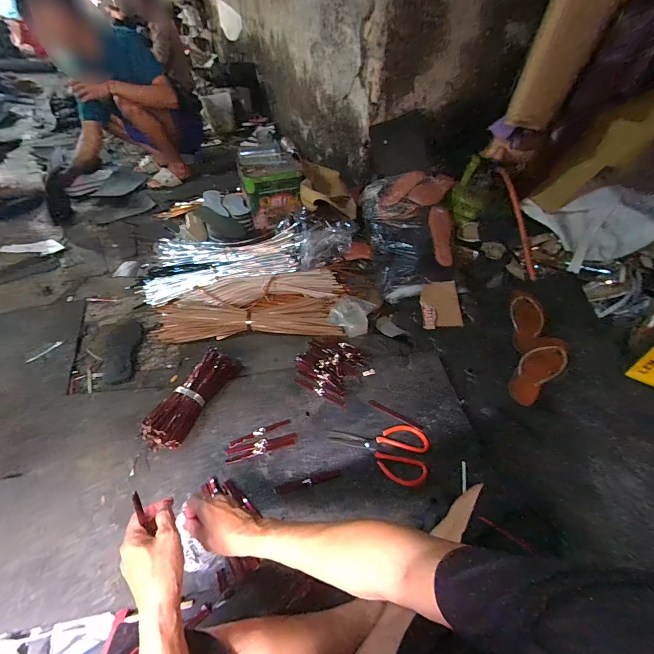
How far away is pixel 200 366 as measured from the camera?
0.810 m

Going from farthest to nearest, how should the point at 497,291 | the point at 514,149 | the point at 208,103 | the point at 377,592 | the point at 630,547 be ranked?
the point at 208,103
the point at 497,291
the point at 514,149
the point at 630,547
the point at 377,592

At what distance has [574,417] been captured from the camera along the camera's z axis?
32.37 inches

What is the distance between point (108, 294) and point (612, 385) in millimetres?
1549

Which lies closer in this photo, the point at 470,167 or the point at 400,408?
the point at 400,408

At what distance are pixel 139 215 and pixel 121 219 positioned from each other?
0.264ft

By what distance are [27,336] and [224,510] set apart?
37.53 inches

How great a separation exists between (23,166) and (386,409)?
221.3 cm

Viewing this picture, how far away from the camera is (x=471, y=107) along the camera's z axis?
3.756 ft

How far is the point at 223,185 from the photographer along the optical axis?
1611mm

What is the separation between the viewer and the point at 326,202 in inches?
44.80

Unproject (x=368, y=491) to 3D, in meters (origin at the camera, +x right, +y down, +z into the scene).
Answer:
(0.086, 0.342, 0.672)

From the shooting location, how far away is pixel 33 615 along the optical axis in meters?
0.533

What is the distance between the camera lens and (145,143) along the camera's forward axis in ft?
5.239

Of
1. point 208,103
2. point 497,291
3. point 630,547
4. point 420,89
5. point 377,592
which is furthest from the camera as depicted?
point 208,103

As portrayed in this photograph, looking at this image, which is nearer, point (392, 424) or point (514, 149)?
point (392, 424)

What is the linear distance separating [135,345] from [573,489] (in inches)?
47.20

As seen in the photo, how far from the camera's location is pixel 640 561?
2.200ft

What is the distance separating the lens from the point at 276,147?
1.231 metres

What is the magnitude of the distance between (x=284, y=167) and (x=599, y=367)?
1.208 meters

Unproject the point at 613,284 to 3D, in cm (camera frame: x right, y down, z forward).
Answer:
(95.7, -14.2, 108.0)

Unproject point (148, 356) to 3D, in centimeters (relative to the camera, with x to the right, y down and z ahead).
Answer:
(-50.8, 8.4, 92.4)

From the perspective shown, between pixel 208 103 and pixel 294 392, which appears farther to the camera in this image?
pixel 208 103
